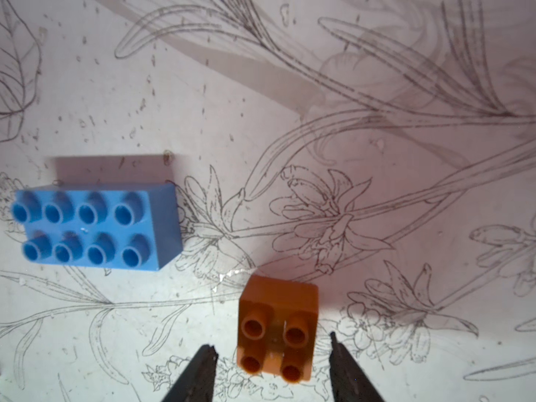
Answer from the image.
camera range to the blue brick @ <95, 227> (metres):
0.102
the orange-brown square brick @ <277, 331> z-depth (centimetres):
9.8
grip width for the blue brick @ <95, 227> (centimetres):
3.0
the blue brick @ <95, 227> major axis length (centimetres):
6.6
